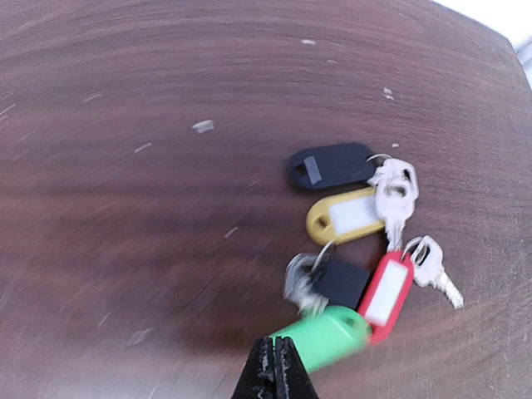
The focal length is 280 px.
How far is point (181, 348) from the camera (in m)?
0.117
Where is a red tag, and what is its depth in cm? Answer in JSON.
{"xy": [386, 291], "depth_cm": 13.1}
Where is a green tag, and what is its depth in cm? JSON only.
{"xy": [328, 337], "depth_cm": 10.9}
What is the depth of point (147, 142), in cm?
13.7
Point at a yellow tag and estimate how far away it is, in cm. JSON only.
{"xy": [345, 216], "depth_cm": 14.1}
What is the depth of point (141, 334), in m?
0.116
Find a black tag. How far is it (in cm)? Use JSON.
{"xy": [332, 165], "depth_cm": 14.5}
